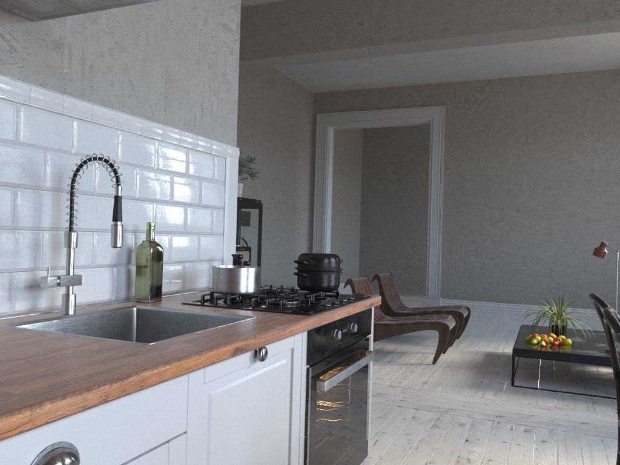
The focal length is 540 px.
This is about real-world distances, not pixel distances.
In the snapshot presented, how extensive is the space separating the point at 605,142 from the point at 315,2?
4127 mm

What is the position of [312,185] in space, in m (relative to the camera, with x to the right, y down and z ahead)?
(-0.32, -0.72, 8.21)

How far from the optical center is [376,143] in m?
10.3

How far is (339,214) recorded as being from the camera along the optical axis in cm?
939

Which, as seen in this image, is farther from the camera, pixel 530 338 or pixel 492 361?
pixel 492 361

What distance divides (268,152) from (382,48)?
2.65 meters

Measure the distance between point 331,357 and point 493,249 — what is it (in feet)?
19.0

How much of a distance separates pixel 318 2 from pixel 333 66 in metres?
2.03

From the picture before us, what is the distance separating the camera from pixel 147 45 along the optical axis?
204 centimetres

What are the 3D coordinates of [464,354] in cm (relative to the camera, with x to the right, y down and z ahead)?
(127, 118, 519)

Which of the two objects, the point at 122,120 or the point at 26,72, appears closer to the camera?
the point at 26,72

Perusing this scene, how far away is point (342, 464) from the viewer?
1.95 meters

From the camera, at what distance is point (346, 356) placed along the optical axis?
196 cm

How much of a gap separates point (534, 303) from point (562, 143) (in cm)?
210

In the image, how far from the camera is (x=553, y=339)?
4341 mm

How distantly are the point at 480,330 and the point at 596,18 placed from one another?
3.85m

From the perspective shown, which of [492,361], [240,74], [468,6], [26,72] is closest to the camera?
[26,72]

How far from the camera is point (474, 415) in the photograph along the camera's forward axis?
3.39 metres

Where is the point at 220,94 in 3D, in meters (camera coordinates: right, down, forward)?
(-0.53, -0.64, 2.49)

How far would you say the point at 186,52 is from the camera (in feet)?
7.42

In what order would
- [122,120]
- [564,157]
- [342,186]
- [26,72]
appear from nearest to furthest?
[26,72], [122,120], [564,157], [342,186]

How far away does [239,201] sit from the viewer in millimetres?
5190

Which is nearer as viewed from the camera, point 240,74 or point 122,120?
point 122,120
